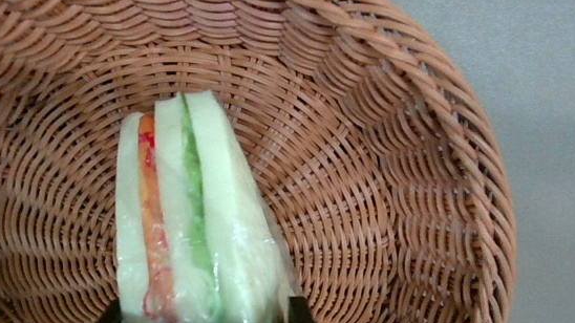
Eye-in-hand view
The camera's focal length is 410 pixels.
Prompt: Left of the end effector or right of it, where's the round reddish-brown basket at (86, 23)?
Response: Left

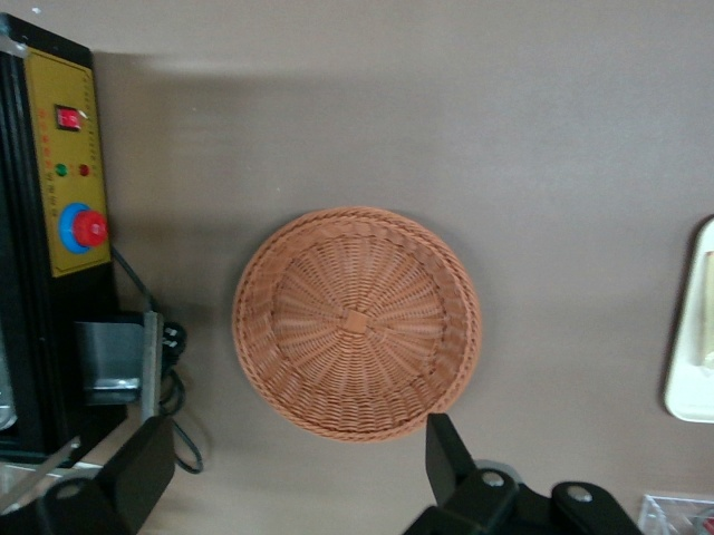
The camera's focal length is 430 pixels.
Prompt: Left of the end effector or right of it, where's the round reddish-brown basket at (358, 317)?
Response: Right

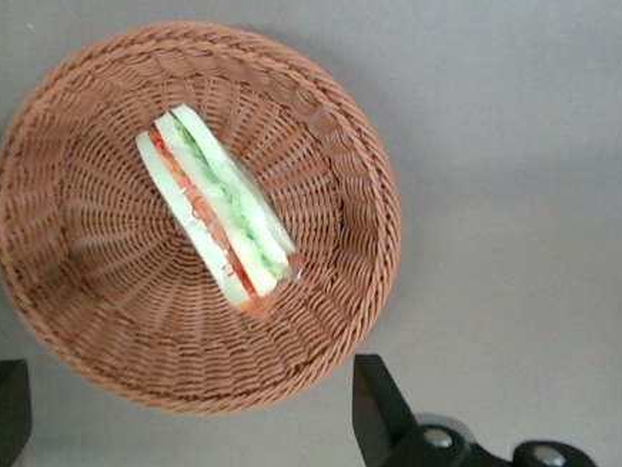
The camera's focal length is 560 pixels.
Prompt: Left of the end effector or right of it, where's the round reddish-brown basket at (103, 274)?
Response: Left

